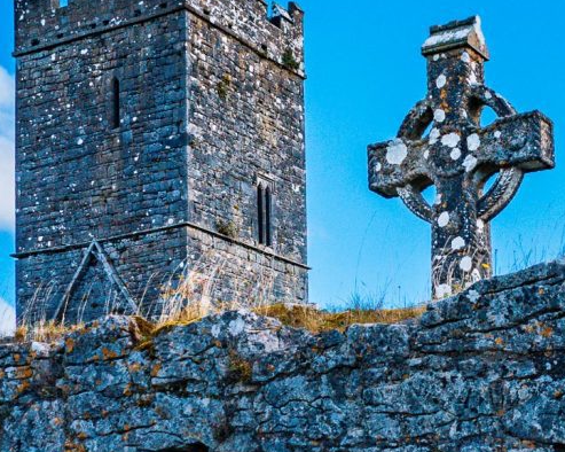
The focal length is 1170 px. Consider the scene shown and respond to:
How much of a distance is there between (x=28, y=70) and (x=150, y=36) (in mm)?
3590

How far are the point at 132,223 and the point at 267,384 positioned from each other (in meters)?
20.0

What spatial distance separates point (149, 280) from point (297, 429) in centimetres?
1921

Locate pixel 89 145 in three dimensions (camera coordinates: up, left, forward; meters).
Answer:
(1.84, 4.37, 27.13)

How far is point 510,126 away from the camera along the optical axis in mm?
7937

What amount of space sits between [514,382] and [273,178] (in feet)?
75.3

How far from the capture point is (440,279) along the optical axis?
8.09 meters

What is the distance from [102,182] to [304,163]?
214 inches

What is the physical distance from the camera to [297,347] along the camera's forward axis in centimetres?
614

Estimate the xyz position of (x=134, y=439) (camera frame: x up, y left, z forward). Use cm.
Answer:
(-118, 81, 657)

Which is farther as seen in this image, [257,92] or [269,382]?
[257,92]

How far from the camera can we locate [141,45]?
1058 inches

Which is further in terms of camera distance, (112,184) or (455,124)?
(112,184)

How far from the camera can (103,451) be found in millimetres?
6683

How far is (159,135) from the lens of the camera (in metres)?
26.1

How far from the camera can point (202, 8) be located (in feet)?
87.6

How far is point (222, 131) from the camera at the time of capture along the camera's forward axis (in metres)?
26.9

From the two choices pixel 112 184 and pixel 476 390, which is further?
pixel 112 184

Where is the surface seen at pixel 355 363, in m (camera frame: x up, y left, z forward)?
(-0.69, -0.37, 5.89)

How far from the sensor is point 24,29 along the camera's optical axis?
28.7m

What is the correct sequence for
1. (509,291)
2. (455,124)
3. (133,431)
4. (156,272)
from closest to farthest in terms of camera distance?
1. (509,291)
2. (133,431)
3. (455,124)
4. (156,272)

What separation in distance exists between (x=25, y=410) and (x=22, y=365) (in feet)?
0.89

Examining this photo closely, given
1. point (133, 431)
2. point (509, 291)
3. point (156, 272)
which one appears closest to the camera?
point (509, 291)
